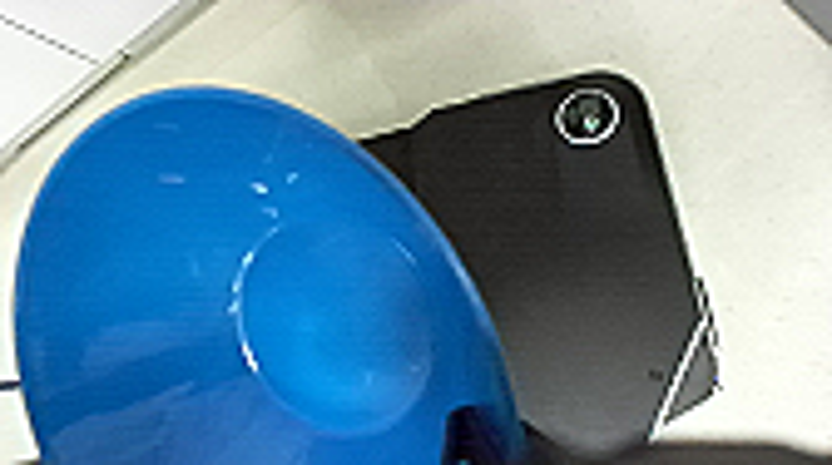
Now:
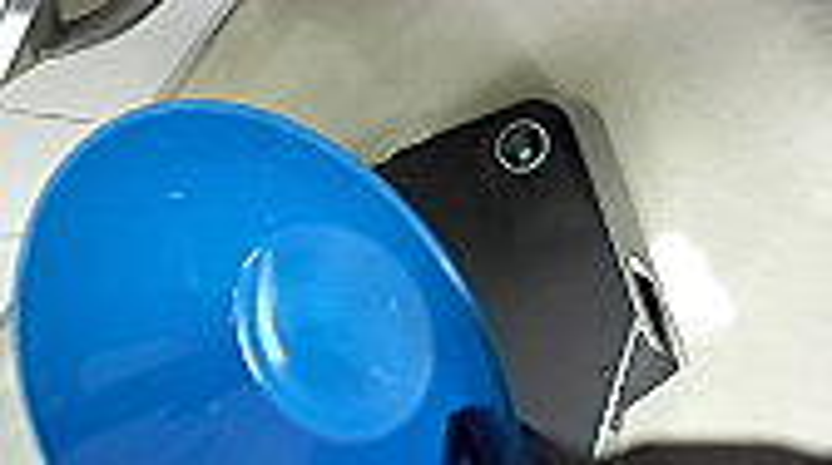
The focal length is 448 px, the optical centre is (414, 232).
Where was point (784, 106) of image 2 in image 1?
[810, 151]
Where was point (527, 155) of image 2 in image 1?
[595, 126]
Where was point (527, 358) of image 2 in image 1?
[564, 353]
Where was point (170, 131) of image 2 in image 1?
moved
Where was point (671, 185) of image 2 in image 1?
[690, 213]
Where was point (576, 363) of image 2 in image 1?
[625, 364]
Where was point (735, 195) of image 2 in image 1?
[754, 231]
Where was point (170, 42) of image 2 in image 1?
out of view
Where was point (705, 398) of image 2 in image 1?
hidden
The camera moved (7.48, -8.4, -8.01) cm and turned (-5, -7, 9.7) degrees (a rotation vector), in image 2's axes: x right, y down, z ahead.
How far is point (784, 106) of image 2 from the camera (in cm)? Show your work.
Same point in image 1: (810, 151)
Lens distortion: small
With the camera's turn undone = (810, 151) rotated by (5, 7, -9.7) degrees = (907, 15)
Parallax in x = 907 - 784 = 123 px
Pixels from centre = 907 - 414 = 493 px
Depth = (focal length * move right - pixels from centre * move ahead) / parallax = (448 * 7.48 - 493 * (-8.01)) / 123 = (3351.04 - (-3948.93)) / 123 = 7299.97 / 123 = 59.3 cm
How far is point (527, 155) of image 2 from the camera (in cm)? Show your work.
Same point in image 1: (595, 126)
Lens distortion: small
With the camera's turn undone = (595, 126) rotated by (5, 7, -9.7) degrees = (642, 39)
Parallax in y = 39 - 155 = -116 px
Pixels from centre = 39 - 232 = -193 px
Depth = (focal length * move down - pixels from centre * move ahead) / parallax = (448 * (-8.4) - (-193) * (-8.01)) / (-116) = (-3763.2 - 1545.93) / (-116) = -5309.13 / (-116) = 45.8 cm
